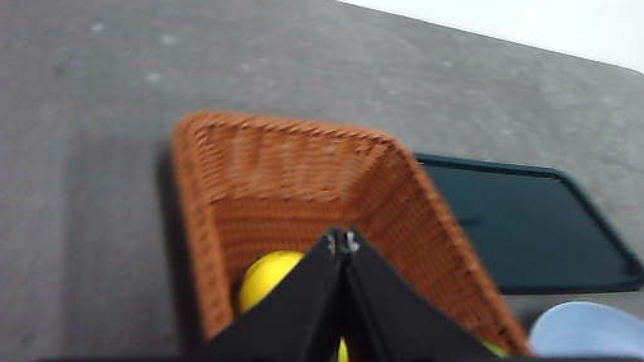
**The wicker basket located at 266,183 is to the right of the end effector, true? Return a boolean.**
false

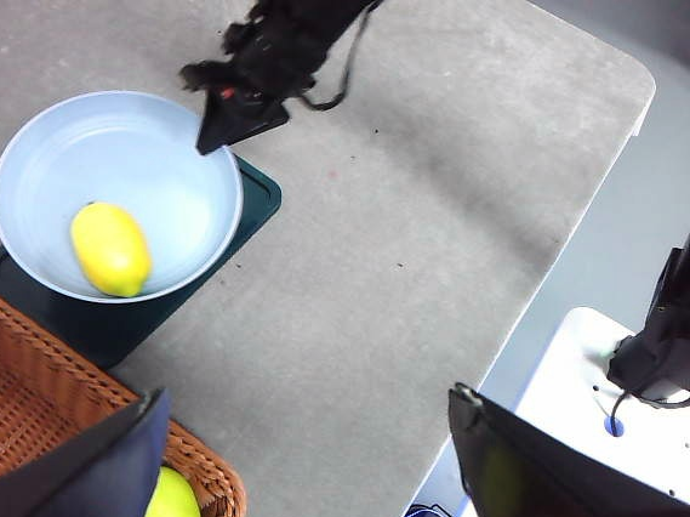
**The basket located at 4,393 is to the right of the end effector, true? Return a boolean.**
false

